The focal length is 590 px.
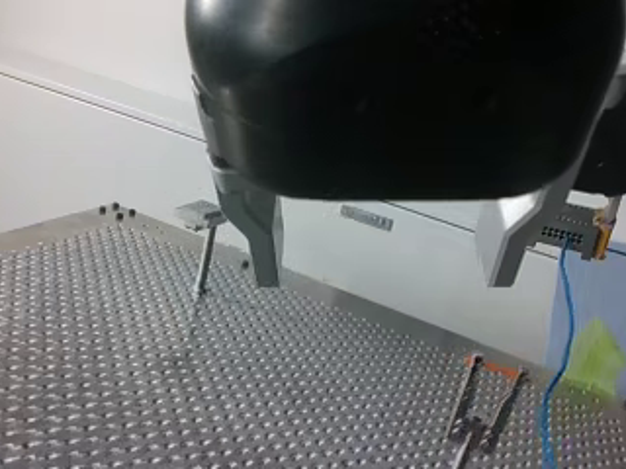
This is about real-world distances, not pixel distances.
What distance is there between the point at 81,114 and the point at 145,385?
45.25 inches

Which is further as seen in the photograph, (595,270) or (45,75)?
(45,75)

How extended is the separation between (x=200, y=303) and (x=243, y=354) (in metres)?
0.111

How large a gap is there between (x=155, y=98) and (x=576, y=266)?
1.134 m

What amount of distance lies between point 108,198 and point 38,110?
0.287 meters

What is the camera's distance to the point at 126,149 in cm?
148.6

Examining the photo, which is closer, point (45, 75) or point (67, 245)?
point (67, 245)

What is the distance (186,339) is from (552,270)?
0.820 metres

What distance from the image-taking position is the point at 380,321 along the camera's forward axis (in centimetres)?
77.4

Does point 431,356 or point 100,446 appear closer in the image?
point 100,446

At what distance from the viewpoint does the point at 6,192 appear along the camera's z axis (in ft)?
5.503

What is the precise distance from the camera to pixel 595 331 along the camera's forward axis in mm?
747

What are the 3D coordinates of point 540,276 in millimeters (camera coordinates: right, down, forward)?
(460, 85, 1181)

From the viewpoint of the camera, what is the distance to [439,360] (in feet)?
2.331

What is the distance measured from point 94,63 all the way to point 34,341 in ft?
4.536

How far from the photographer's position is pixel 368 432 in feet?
1.789

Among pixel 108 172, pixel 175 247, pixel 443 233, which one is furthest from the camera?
pixel 108 172

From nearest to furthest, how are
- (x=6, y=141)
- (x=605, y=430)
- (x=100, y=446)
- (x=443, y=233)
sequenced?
(x=100, y=446) < (x=605, y=430) < (x=443, y=233) < (x=6, y=141)

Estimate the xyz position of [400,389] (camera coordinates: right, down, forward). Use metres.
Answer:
(0.093, 0.166, 0.627)

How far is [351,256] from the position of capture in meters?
1.320

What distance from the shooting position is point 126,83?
1737 mm

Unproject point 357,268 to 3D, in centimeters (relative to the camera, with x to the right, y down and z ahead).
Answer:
(9.8, 7.7, 132.2)

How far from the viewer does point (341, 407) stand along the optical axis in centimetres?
57.4
